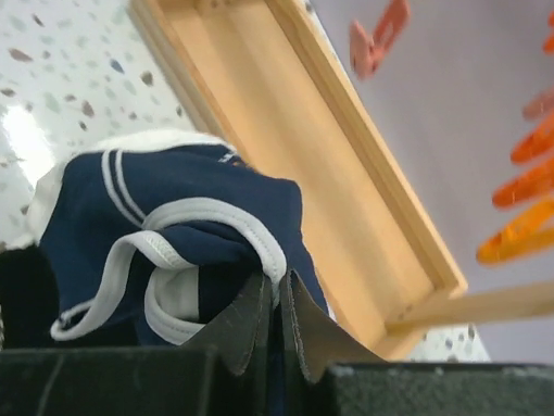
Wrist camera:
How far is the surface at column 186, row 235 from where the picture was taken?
Around 14.0 centimeters.
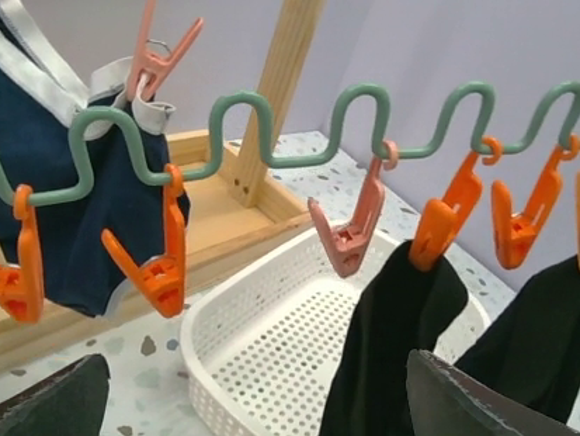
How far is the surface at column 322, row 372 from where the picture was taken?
Around 58.6 centimeters.
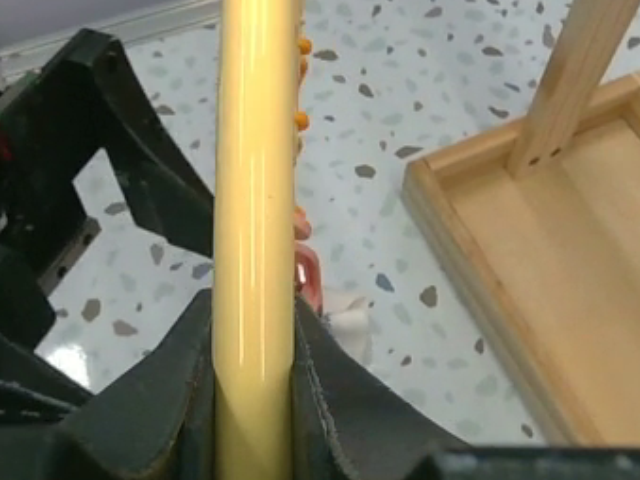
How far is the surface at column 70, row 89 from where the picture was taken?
Around 28.2 centimeters.
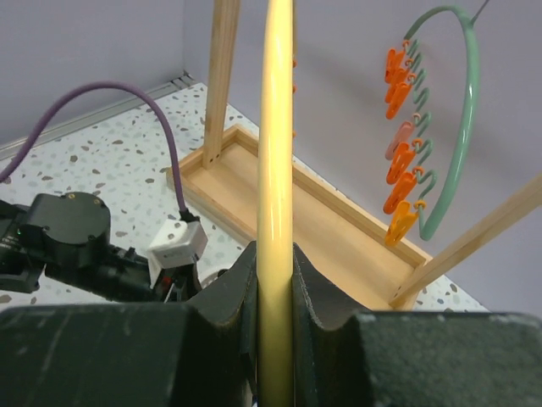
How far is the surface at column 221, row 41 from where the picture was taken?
Around 55.0 centimeters.
